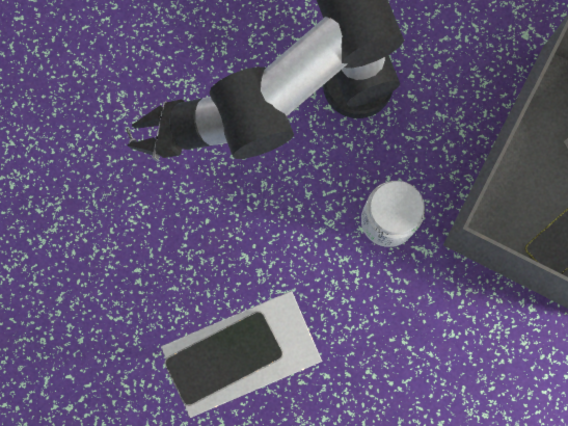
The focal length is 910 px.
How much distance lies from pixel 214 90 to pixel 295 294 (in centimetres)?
39.8

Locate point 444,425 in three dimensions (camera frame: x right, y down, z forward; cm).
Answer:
(25.4, 33.5, 143.9)

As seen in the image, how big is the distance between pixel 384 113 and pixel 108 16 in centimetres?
50.3

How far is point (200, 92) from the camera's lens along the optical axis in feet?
5.041

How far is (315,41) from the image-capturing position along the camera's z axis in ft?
3.983

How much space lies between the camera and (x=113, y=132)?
5.003ft

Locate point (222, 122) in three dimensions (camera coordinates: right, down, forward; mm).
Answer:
(-84, -124, 1239)

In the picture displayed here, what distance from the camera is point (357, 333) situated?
57.66 inches

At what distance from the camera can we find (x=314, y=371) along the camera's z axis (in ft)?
4.770

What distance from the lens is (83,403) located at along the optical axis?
1446mm

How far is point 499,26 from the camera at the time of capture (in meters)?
1.555

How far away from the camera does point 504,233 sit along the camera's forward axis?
148.9 centimetres

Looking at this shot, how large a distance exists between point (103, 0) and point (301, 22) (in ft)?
1.133
